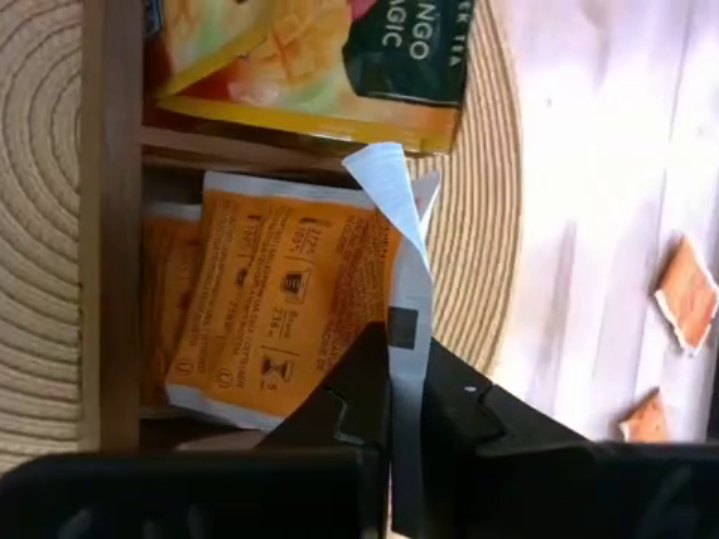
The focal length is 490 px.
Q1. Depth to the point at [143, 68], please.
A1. Looks like 4.8in.

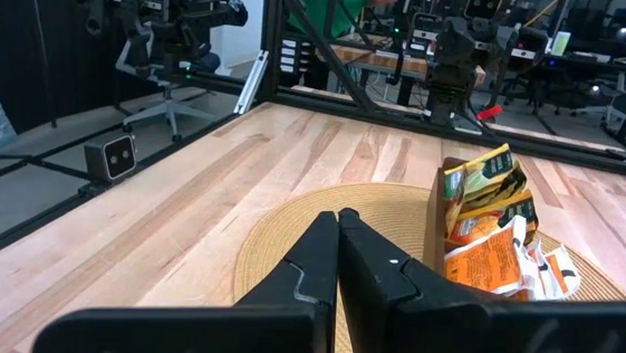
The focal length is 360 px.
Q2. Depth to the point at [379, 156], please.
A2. Looks like 23.2in.

